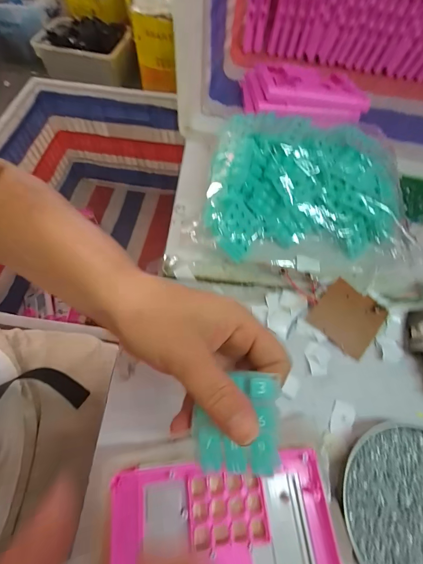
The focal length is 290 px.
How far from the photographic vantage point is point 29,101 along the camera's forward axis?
0.955m

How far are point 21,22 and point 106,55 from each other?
61.3 cm

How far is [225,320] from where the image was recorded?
178 mm

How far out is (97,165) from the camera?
4.061 ft

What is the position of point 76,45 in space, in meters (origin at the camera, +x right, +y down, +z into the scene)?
(-0.697, -1.217, 1.492)

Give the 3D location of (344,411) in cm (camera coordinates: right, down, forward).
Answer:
(13.6, 13.2, 29.6)

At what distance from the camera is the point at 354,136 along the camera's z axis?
1.155 ft

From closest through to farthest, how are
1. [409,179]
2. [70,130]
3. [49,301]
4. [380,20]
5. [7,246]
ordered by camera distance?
1. [7,246]
2. [409,179]
3. [380,20]
4. [49,301]
5. [70,130]

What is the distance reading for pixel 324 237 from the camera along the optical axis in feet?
1.205

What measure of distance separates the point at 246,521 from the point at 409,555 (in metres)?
0.136

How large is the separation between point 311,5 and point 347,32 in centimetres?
8.0

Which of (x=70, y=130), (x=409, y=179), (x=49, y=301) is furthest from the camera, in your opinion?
(x=70, y=130)

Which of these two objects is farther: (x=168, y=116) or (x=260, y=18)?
(x=168, y=116)

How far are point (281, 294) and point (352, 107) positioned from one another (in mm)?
324

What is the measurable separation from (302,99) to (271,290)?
30.3 centimetres

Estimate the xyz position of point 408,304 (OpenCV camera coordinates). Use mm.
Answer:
(238, 27, 349)

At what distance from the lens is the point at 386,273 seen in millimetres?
364

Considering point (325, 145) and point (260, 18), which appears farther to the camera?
point (260, 18)

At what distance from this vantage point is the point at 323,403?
299 mm

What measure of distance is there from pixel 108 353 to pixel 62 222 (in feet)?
0.797

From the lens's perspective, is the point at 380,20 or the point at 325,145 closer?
the point at 325,145

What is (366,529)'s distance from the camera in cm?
24.1

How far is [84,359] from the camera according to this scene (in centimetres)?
40.3
